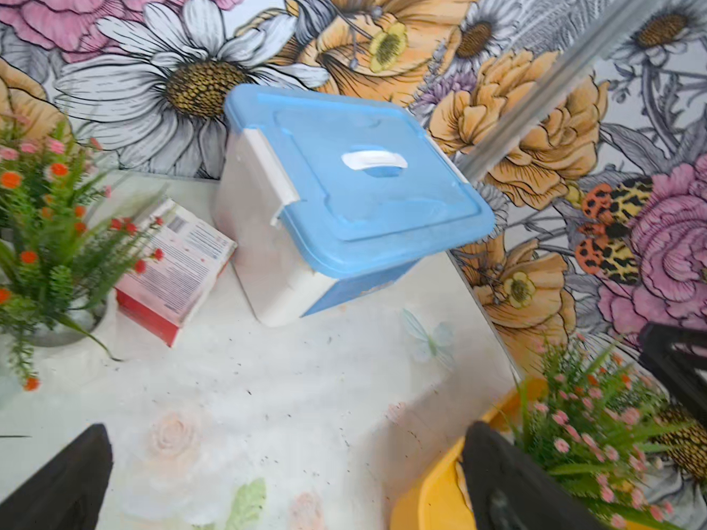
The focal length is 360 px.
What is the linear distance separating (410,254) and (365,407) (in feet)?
0.663

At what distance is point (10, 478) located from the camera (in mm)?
243

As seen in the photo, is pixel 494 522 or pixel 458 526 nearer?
pixel 494 522

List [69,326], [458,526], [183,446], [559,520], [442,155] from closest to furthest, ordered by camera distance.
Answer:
[559,520], [69,326], [183,446], [458,526], [442,155]

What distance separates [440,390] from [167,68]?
0.545 m

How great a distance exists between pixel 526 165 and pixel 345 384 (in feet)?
1.775

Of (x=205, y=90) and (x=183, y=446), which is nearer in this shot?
(x=183, y=446)

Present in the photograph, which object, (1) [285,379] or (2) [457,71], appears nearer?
(1) [285,379]

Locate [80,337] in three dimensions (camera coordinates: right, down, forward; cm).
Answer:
(-22.4, 5.6, 26.3)

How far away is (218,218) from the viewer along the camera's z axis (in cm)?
46.6

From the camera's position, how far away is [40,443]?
26.3 cm

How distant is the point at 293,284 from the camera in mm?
361

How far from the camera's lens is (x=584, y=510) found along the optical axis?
0.080 metres

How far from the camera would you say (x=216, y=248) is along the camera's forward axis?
409mm

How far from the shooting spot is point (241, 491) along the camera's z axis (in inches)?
13.26

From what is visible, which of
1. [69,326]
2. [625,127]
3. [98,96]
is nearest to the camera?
[69,326]

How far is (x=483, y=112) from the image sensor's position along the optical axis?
2.289ft

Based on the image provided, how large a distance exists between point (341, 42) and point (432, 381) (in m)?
0.460

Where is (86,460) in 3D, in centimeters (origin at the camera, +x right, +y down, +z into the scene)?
(-5.9, 4.1, 7.3)

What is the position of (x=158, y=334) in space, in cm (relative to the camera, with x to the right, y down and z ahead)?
(-20.6, 7.0, 35.4)

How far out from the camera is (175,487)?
1.003ft

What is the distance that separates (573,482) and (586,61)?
0.600 metres
